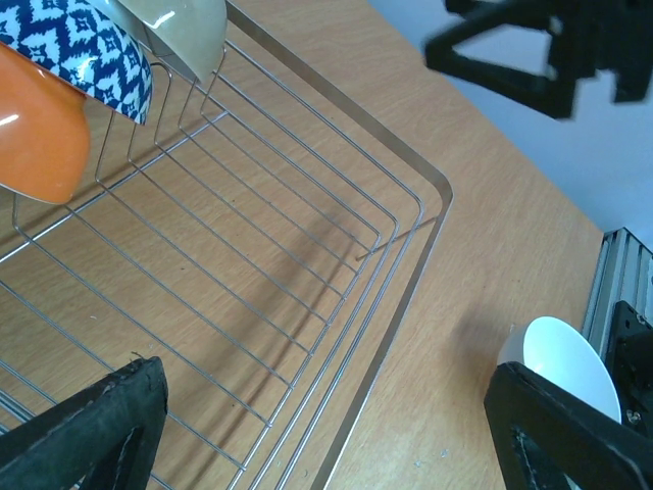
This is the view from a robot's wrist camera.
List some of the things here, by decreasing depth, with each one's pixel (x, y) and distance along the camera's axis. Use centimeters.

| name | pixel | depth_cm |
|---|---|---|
| white cup | [550, 347] | 40.0 |
| metal wire dish rack | [264, 237] | 36.1 |
| beige bowl | [189, 35] | 25.6 |
| blue patterned bowl | [71, 40] | 20.1 |
| orange bowl | [45, 132] | 20.1 |

